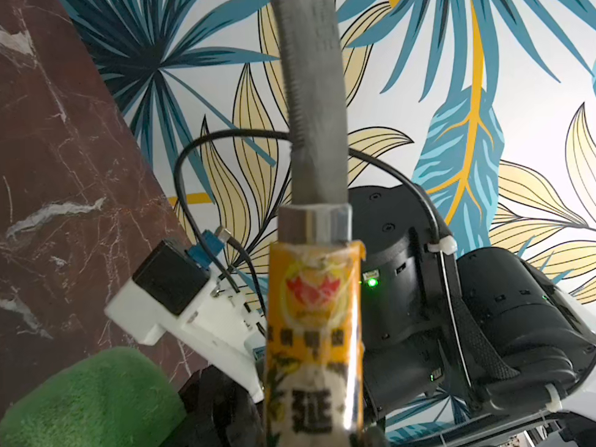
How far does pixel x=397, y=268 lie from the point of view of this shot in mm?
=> 196 mm
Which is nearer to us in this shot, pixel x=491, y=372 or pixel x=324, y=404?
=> pixel x=324, y=404
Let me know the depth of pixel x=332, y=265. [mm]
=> 68 mm
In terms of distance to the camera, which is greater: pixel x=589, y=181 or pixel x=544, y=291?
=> pixel x=589, y=181
